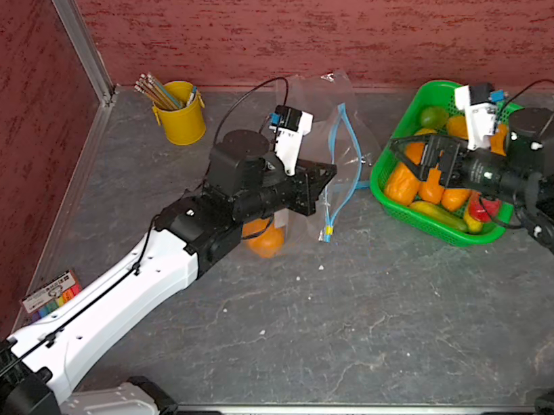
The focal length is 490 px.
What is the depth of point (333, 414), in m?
0.79
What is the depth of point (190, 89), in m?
1.08
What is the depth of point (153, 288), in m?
0.50
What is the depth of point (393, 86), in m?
1.25
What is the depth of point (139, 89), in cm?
99.6
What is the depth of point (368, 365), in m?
0.83
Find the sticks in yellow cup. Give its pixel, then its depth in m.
(145, 83), 0.998 m
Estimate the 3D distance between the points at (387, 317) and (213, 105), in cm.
64.4
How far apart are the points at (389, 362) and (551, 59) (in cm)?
81.0
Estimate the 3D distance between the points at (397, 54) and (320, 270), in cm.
54.3
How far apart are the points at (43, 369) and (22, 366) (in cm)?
2.0
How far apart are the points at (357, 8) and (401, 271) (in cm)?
56.0
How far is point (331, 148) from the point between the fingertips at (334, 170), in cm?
3.5
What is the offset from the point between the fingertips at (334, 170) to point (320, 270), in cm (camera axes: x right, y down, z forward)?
-2.1, 20.3, 17.6
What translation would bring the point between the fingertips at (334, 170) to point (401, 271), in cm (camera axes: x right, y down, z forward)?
13.3, 20.6, 17.8
